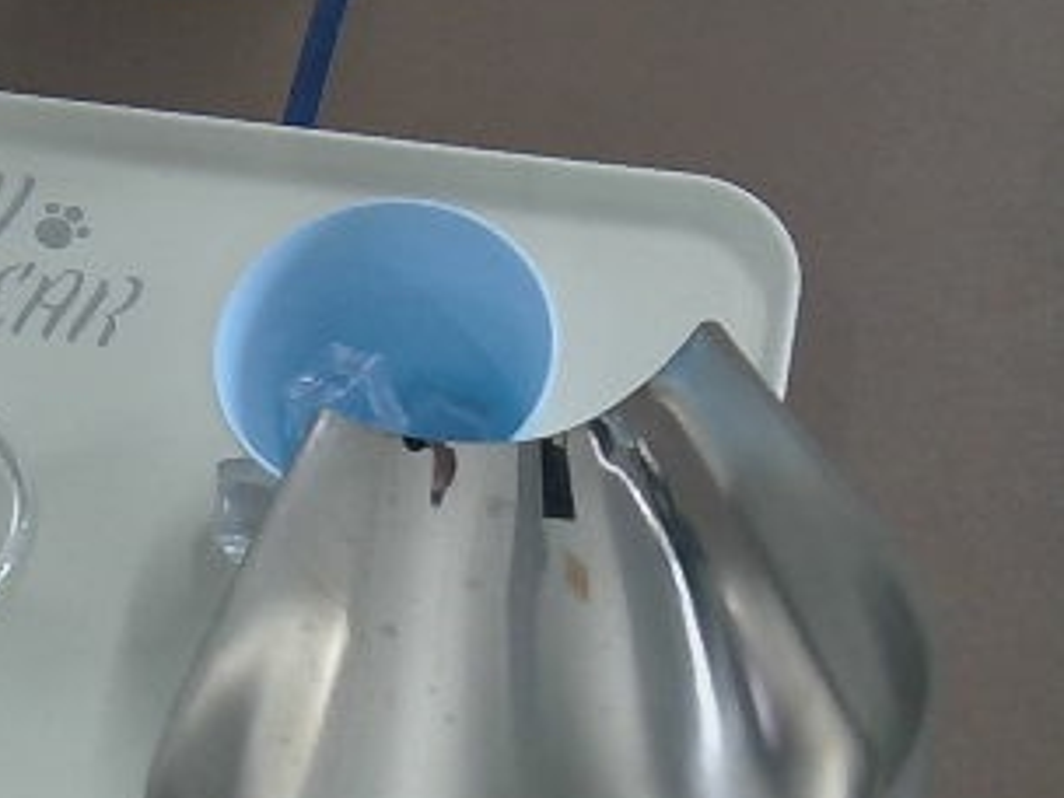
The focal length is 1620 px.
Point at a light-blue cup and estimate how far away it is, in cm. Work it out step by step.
Position in the image: (397, 313)
Edge pixels: (214, 354), (550, 303)
Size in the image = √((550 - 214)² + (354 - 303)²) = 340 px
Real size ≈ 7.6 cm
Distance from the camera = focal length × real size / size in the image = 1620 × 7.6 / 340 = 36.2 cm
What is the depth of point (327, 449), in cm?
19.5
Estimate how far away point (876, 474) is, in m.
0.43
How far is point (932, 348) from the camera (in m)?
0.44
